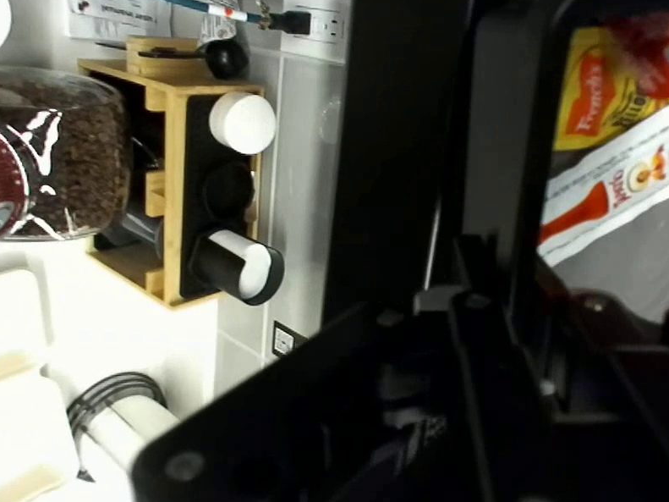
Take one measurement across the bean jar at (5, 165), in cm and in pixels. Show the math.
Real size ≈ 16.3 cm
Endpoints: (5, 68), (5, 238)
Size in pixels = 238 - 68 = 170 px
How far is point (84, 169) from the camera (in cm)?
60.5
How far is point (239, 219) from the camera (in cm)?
73.1
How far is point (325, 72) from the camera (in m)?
0.667
